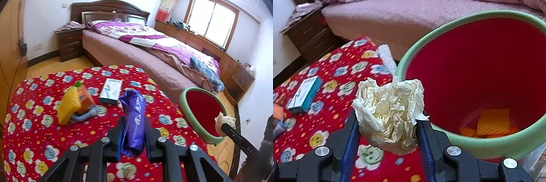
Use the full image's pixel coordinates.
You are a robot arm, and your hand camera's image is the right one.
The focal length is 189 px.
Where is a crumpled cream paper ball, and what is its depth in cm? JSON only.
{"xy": [391, 111], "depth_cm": 10.2}
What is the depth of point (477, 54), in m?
0.329
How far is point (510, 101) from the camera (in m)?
0.354
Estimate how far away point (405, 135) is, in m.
0.101
